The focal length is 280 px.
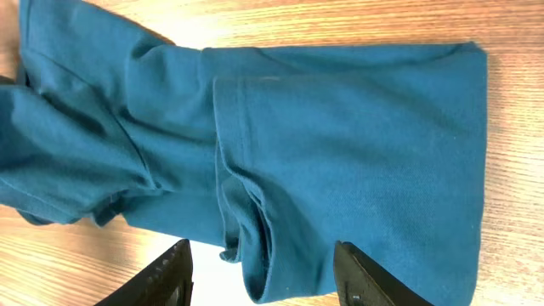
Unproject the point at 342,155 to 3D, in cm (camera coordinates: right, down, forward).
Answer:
(5.1, 0.3, 19.1)

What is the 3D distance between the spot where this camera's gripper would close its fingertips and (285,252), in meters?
0.113

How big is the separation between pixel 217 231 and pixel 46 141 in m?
0.174

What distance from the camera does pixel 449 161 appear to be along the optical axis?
180 mm

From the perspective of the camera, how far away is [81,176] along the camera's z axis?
0.240 m

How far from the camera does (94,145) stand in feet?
0.786

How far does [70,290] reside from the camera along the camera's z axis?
365mm

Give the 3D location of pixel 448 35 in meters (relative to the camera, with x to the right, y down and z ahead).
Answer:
(0.133, -0.087, 0.203)

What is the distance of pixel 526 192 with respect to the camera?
197mm

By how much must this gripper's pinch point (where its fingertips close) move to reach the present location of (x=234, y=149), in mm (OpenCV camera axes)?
(-26, -37, 110)

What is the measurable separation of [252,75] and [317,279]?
0.568 ft

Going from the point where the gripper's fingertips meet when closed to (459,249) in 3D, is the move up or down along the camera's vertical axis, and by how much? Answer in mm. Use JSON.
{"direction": "down", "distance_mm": 32}

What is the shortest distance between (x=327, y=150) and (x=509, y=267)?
0.538ft

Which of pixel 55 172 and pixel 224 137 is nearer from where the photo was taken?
pixel 224 137

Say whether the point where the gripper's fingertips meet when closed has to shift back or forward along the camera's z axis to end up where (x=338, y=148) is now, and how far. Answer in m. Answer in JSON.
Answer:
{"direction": "forward", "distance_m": 0.097}

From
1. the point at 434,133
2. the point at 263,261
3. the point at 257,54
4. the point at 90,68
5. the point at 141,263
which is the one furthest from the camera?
the point at 141,263

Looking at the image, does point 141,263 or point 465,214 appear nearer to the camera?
point 465,214

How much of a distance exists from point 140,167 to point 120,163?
2.0 cm

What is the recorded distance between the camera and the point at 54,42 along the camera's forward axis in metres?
0.293

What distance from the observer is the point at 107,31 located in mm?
284

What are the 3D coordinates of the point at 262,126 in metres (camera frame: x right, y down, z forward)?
(-0.005, -0.019, 0.202)

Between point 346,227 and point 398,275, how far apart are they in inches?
1.85

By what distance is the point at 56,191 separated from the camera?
0.782 feet

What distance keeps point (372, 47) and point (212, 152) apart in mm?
152

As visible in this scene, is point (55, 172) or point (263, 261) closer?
point (263, 261)

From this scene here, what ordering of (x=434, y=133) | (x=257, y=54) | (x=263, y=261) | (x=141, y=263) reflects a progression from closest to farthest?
(x=434, y=133)
(x=263, y=261)
(x=257, y=54)
(x=141, y=263)

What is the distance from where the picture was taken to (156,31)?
28.4 cm
